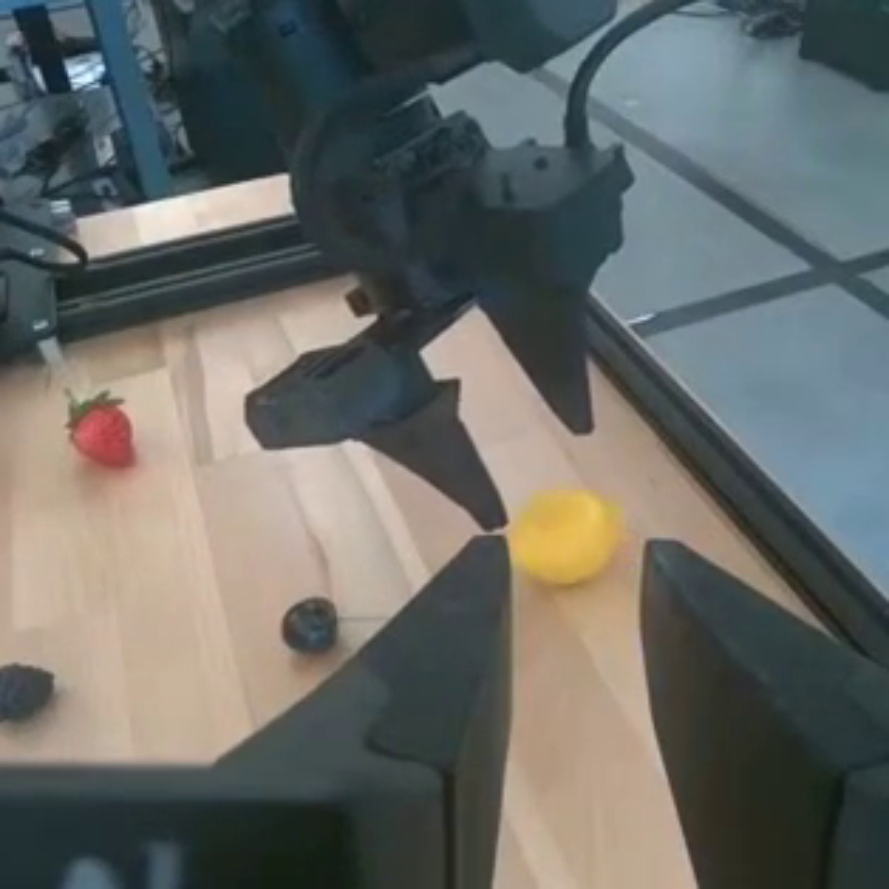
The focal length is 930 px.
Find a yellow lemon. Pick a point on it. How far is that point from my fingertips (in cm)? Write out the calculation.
Where the fingertips would meet: at (581, 611), depth ~ 10.9 cm
Yellow lemon: at (564, 525), depth ~ 41.5 cm
Forward = object depth - fingertip depth = 41.5 - 10.9 = 30.6 cm
Right of the fingertips ~ 2.2 cm
Down from the fingertips ~ 1.3 cm
Distance = sqrt(forward**2 + right**2 + down**2) = sqrt(30.6**2 + 2.2**2 + 1.3**2) = 30.7 cm
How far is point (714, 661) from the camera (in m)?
0.080
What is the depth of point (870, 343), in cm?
213.7
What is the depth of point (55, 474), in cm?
50.7
